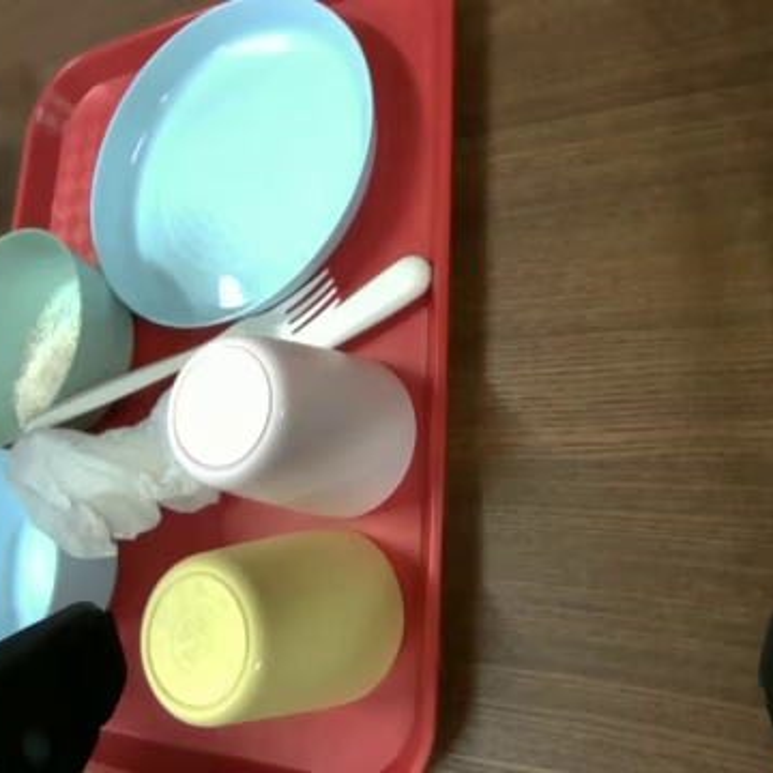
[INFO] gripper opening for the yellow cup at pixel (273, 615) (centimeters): 6.0
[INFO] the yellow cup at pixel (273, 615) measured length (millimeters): 100
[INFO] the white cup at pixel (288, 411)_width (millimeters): 62
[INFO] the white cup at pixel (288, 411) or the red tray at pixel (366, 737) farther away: red tray
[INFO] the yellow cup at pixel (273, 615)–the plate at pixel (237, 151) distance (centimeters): 26.1
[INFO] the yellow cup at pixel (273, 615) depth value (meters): 0.232
